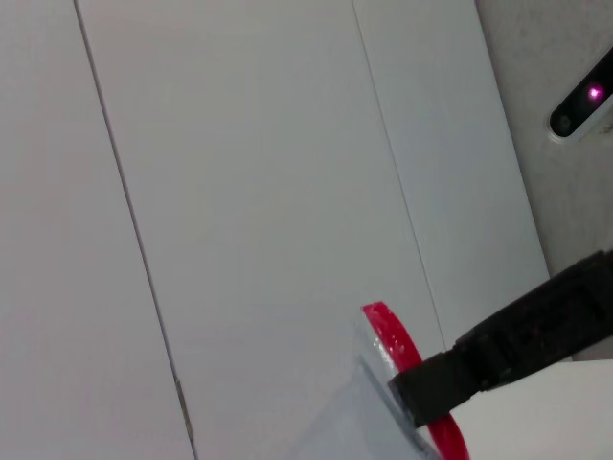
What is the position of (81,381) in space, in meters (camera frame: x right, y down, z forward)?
(-0.138, 0.095, 0.373)

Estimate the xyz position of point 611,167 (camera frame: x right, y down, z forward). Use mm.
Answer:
(334, -70, 632)

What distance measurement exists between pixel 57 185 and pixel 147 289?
0.299 feet

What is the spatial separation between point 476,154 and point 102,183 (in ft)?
1.475

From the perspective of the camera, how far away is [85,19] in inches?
16.00

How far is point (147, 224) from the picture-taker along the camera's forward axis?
415 millimetres

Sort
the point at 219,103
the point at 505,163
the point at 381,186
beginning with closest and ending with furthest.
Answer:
the point at 219,103
the point at 381,186
the point at 505,163

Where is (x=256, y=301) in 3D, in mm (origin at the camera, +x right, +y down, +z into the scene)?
(-35, 55, 467)

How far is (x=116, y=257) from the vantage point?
39.7cm

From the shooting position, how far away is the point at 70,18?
399 mm

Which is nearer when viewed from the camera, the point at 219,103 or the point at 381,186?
the point at 219,103

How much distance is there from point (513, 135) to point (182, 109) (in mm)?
443

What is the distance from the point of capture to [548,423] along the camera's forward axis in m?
0.568

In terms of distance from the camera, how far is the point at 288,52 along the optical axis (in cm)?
52.6

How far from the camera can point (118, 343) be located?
1.282ft

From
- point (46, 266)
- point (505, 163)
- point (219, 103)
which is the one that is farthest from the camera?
point (505, 163)

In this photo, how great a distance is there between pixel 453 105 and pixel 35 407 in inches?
20.78

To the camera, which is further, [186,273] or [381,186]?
[381,186]

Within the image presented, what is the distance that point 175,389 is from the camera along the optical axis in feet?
1.357

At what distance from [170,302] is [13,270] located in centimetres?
10.5

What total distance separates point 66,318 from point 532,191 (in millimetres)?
560

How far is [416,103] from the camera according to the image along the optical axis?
0.634 m
